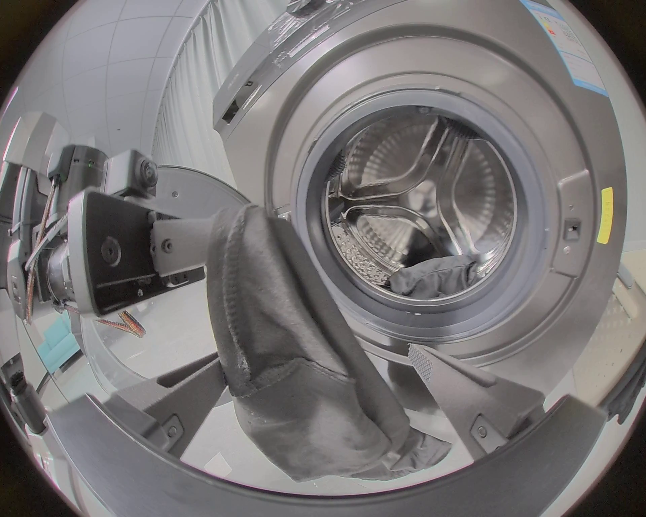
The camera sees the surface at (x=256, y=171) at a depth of 27.1 cm.
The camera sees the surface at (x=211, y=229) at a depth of 7.6 cm.
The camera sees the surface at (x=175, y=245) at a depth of 7.1 cm.
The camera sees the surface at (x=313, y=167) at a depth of 21.3 cm.
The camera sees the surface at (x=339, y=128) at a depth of 16.8 cm.
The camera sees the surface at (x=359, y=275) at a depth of 34.7 cm.
